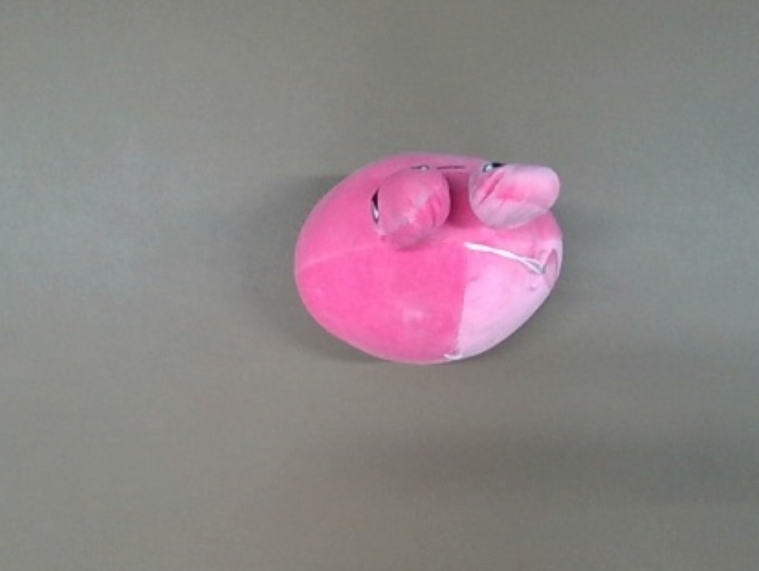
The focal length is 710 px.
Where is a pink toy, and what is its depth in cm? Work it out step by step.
Pixel: (429, 256)
Opposite edges: (296, 257), (560, 257)
Apparent size = 560 - 296 = 264 px
Actual size ≈ 18.2 cm
Distance from the camera = focal length * actual size / apparent size = 710 * 18.2 / 264 = 48.9 cm
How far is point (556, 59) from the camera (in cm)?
57.1
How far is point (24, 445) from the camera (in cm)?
61.1
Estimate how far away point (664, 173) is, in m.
0.584
